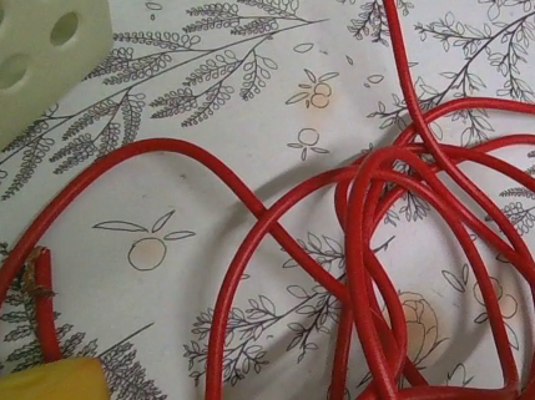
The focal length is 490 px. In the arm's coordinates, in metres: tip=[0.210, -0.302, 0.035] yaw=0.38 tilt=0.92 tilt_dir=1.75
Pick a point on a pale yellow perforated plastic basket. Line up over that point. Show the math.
Pale yellow perforated plastic basket: at (19, 9)
Going straight down, the gripper lands at: (341, 377)
Gap right in the image ≈ -0.066 m
Gap up in the image ≈ 0.062 m
Image right, in the arm's axes = (cos(yaw), sin(yaw)) = (cos(0.38), sin(0.38)) = (0.929, 0.371)
Image up, in the arm's axes = (-sin(yaw), cos(yaw)) = (-0.371, 0.929)
Move = gap right × image right + gap up × image up = -0.066 × (0.929, 0.371) + 0.062 × (-0.371, 0.929) = (-0.084, 0.033) m
Goal = tip + move = (0.210, -0.302) + (-0.084, 0.033) = (0.126, -0.269) m
Length of the move = √((-0.084)² + 0.033²) = 0.090 m
Already lined up (within 0.02 m)? 0.090 ≥ 0.02, so no
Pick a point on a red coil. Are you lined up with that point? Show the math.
Red coil: at (518, 398)
Going straight down, the gripper lands at: (341, 377)
Gap right in the image ≈ 0.036 m
Gap up in the image ≈ -0.004 m
Image right, in the arm's axes = (cos(yaw), sin(yaw)) = (cos(0.38), sin(0.38)) = (0.929, 0.371)
Image up, in the arm's axes = (-sin(yaw), cos(yaw)) = (-0.371, 0.929)
Move = gap right × image right + gap up × image up = 0.036 × (0.929, 0.371) + (-0.004) × (-0.371, 0.929) = (0.035, 0.010) m
Goal = tip + move = (0.210, -0.302) + (0.035, 0.010) = (0.245, -0.292) m
Length of the move = √(0.035² + 0.010²) = 0.036 m
Lined up (within 0.02 m)? 0.036 ≥ 0.02, so no
